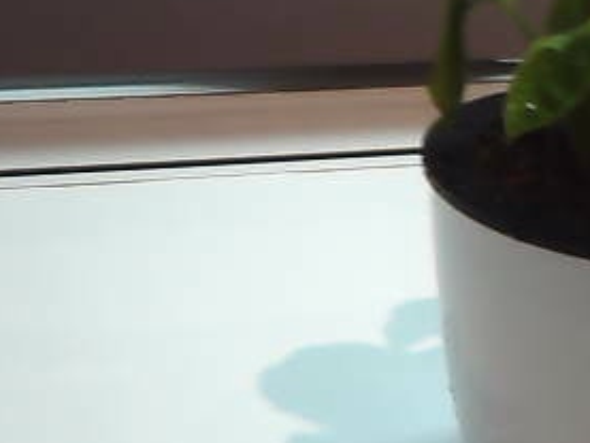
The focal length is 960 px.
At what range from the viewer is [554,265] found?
0.24 metres

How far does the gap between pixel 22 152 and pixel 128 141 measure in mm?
65

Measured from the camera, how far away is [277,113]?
69.4 cm

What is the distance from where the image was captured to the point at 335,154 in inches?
24.51

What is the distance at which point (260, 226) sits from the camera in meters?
0.53

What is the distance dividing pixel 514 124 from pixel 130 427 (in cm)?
21.4

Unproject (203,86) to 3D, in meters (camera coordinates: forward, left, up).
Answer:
(0.737, 0.068, 0.101)

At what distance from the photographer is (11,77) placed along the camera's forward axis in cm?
70.5

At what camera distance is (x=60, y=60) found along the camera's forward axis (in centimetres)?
70.3

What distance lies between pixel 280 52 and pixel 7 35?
7.33 inches

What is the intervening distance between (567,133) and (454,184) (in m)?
0.05

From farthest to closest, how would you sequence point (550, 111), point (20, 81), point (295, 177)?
point (20, 81)
point (295, 177)
point (550, 111)

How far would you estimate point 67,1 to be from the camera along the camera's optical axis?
0.68 m

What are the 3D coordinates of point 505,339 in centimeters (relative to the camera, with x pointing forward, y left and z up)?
(26.8, -5.9, -3.3)

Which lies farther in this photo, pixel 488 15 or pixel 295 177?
pixel 488 15

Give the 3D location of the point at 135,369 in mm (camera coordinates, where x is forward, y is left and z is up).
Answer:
(414, 67, -63)

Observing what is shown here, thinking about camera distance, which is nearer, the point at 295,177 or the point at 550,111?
the point at 550,111

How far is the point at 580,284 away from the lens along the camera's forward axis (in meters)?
0.24

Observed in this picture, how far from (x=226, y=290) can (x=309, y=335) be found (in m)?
0.06

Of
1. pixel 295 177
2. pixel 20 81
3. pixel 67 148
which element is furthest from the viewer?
pixel 20 81

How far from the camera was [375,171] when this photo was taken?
600mm

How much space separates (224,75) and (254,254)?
26.1 centimetres
